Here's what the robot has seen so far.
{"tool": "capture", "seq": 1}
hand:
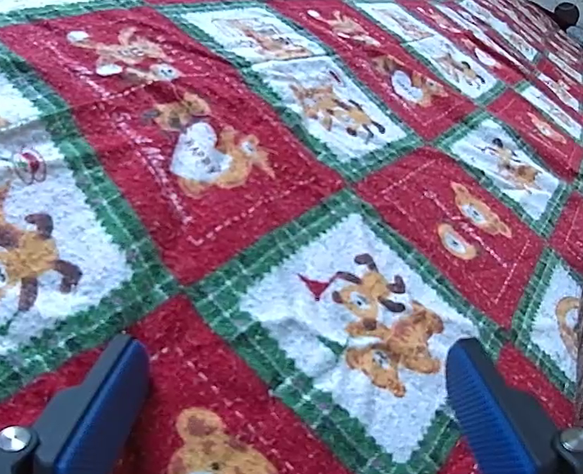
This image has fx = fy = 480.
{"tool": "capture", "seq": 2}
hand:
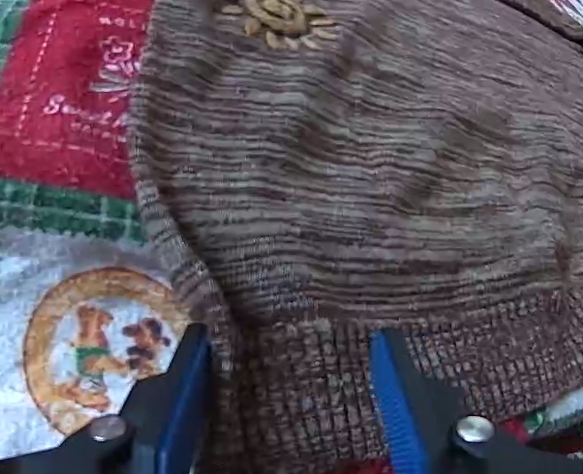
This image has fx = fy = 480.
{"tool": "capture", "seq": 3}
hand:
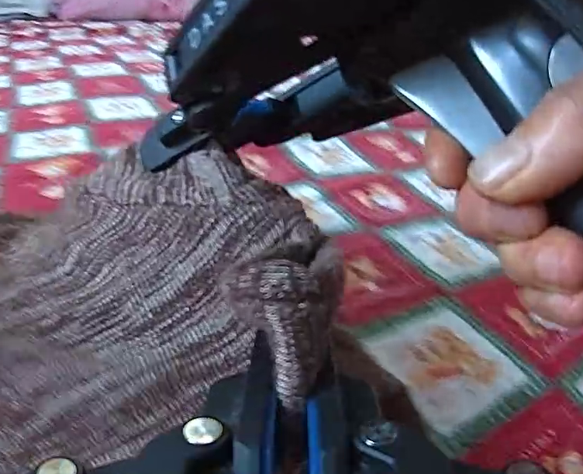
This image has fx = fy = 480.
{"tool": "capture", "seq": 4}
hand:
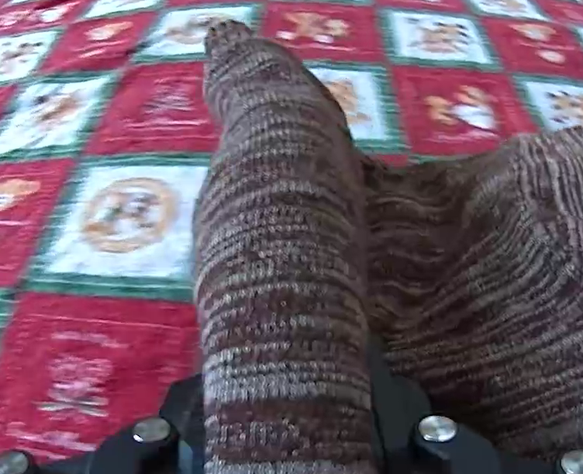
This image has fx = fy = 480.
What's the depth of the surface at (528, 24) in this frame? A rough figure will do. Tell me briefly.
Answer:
Somewhere near 36cm.
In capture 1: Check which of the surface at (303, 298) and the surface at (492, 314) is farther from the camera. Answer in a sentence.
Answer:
It would be the surface at (492, 314).
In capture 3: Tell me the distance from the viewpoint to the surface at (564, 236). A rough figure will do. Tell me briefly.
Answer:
10cm.
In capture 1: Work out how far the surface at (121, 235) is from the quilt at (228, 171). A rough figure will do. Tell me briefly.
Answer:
Looks like 5cm.
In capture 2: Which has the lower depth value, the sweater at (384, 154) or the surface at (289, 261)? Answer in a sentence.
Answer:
It's the surface at (289, 261).
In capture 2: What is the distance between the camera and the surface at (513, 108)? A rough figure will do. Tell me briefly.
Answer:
Estimated at 24cm.
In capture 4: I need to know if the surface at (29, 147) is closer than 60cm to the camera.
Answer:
Yes
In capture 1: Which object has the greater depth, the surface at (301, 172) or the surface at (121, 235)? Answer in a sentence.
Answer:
The farther one is the surface at (301, 172).
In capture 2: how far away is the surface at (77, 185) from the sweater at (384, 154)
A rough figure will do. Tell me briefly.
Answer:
About 11cm, straight-line.
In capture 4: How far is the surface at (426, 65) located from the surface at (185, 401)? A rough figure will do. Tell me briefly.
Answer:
Close to 29cm.
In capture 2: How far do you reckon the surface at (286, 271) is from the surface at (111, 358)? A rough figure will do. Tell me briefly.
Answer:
Somewhere around 5cm.
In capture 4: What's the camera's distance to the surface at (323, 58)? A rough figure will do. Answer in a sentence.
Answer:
I'd estimate 31cm.
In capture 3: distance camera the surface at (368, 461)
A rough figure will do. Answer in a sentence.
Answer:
Its depth is about 8cm.
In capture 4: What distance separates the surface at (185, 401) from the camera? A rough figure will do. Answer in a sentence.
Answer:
The camera is 9cm from the surface at (185, 401).
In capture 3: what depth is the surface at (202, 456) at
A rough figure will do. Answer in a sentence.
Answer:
Its depth is about 8cm.
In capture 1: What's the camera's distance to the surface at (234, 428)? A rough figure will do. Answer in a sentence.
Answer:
I'd say 11cm.
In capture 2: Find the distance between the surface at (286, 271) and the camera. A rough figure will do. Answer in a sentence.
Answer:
Its depth is about 13cm.
